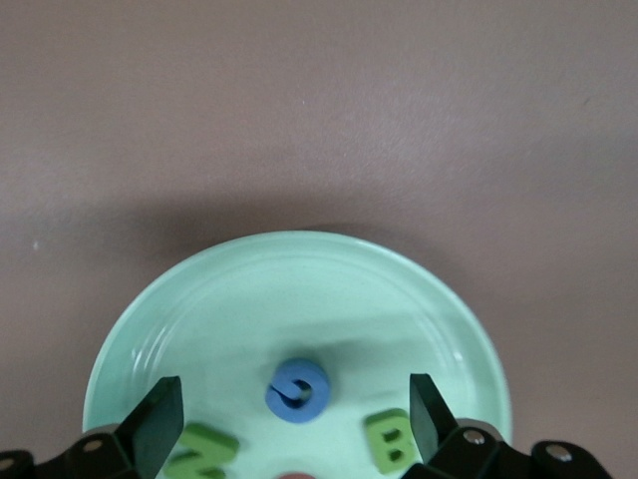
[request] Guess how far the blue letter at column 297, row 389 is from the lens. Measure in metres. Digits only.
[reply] 0.19
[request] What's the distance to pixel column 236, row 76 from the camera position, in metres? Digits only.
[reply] 0.18
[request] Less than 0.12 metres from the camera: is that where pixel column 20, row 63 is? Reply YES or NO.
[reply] NO
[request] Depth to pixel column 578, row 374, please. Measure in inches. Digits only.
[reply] 8
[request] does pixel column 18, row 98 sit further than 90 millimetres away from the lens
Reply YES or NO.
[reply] YES
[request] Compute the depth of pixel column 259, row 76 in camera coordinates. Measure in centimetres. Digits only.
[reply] 18
